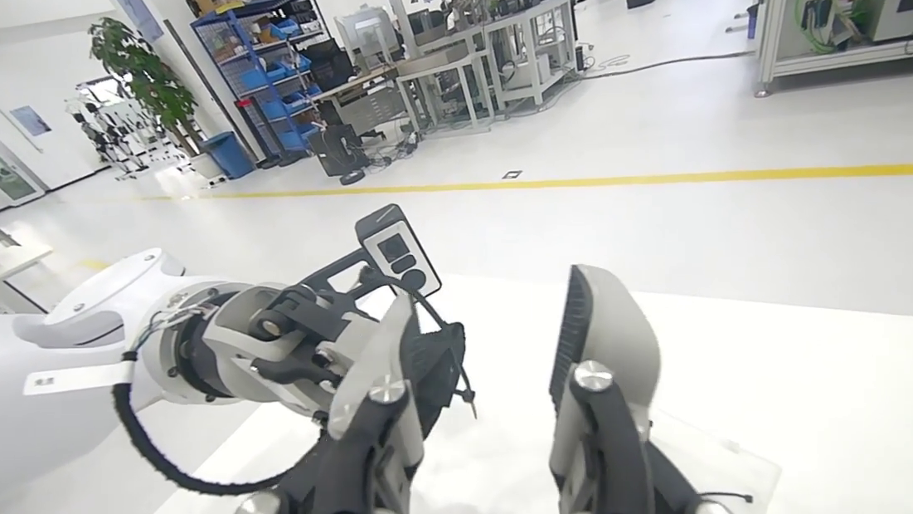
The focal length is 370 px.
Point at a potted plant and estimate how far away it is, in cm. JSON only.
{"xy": [123, 51], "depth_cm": 389.7}
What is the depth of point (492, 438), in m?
0.368
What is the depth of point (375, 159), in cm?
369.2
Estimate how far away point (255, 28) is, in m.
3.974
